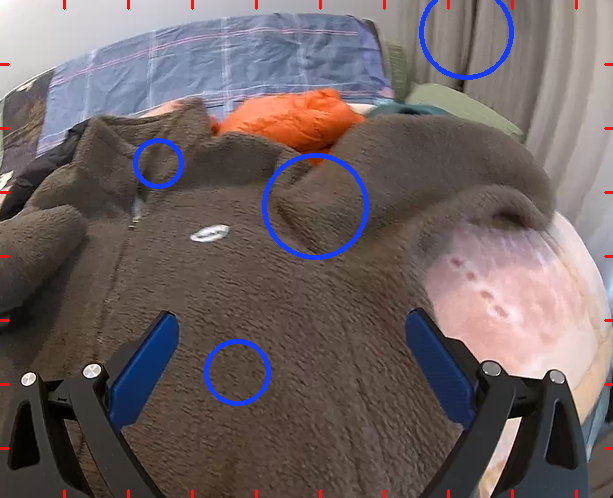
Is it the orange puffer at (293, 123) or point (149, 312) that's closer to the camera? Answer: point (149, 312)
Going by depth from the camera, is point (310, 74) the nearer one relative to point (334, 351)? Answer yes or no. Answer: no
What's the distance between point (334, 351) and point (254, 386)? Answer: 5.6 cm
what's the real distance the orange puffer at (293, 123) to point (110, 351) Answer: 33.6 cm
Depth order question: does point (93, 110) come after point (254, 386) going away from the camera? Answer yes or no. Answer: yes
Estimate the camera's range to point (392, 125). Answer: 26.2 cm
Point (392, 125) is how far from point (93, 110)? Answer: 113.0 cm
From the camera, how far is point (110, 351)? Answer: 16.3 cm
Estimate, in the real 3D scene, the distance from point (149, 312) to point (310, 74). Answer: 110.8 cm
